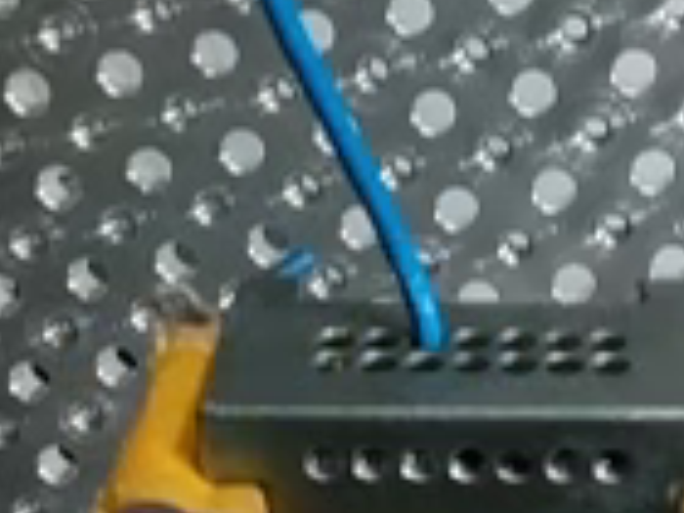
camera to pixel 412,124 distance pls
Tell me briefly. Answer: 292 mm, roughly.
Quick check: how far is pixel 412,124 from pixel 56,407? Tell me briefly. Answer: Looks like 103 mm.
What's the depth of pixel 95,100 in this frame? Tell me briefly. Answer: I'd say 303 mm.
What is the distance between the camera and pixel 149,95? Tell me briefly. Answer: It's 301 mm away.
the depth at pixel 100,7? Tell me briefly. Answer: Roughly 297 mm from the viewpoint.
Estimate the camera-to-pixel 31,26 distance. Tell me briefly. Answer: Pixel 31,26 sits about 301 mm away.
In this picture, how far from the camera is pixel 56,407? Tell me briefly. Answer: 326 mm or so.
